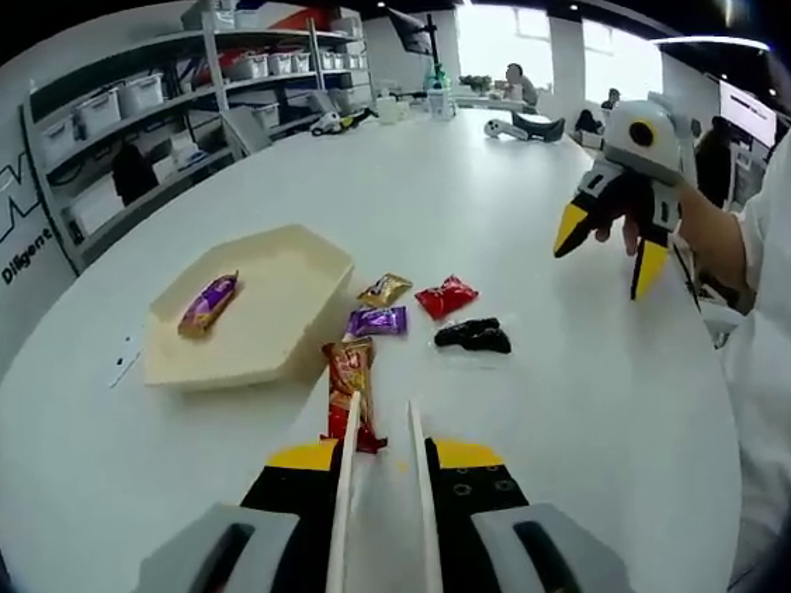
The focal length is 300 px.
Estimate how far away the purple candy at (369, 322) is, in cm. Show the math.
Real size ≈ 4.4 cm
Edges: (348, 324), (407, 320)
Apparent size = √((407 - 348)² + (324 - 320)²) = 59 px
Depth = focal length × real size / apparent size = 300 × 4.4 / 59 = 22.4 cm
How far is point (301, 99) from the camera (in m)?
2.910
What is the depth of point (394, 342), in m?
0.212
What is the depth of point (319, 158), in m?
0.679
